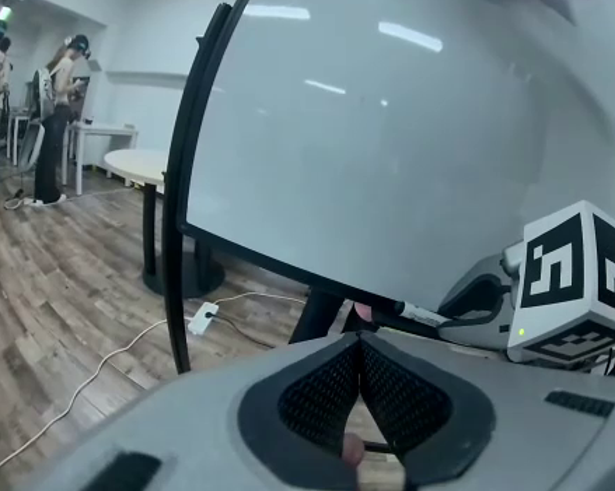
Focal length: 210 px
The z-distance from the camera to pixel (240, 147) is 0.242 m.
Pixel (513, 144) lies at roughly 0.151 m from the camera.
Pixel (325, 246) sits 0.255 m from the camera.
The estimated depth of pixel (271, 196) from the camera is 0.252 m.
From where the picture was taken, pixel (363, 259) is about 0.248 m away.
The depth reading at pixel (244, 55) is 0.201 m.
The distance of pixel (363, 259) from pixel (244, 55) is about 0.292 m.
